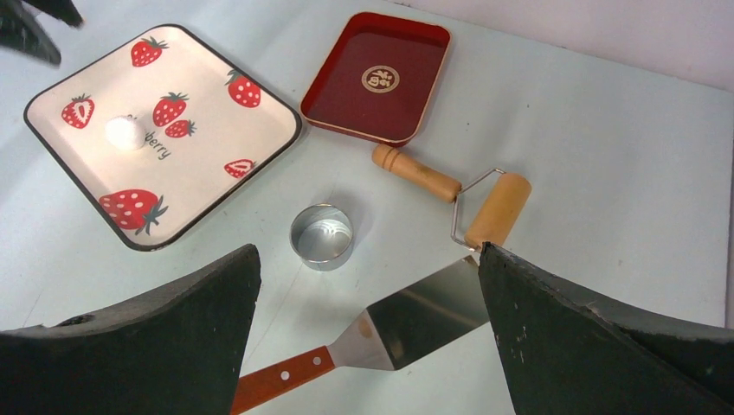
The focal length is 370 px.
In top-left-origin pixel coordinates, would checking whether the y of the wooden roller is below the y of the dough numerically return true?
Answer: no
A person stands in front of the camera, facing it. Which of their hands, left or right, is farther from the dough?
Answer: left
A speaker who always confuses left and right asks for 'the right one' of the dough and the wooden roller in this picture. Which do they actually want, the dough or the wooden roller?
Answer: the dough
